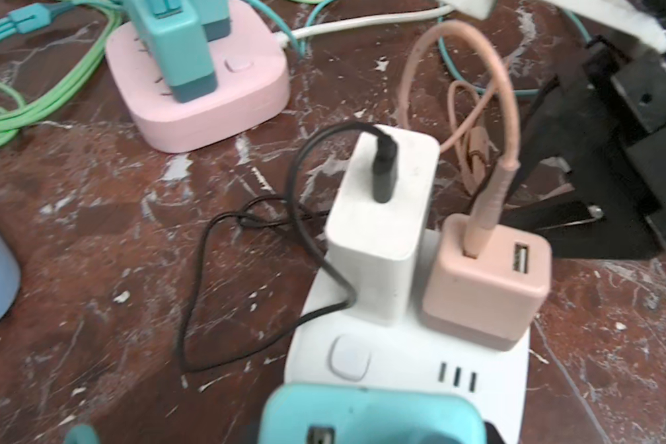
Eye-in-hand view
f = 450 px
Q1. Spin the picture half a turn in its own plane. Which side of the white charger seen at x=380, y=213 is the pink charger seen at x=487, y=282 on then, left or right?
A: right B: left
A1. B: left

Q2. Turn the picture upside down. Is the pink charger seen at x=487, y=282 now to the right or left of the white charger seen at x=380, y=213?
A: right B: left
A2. B: left

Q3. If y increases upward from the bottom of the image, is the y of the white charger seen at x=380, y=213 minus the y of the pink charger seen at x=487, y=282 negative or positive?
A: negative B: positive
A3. B: positive

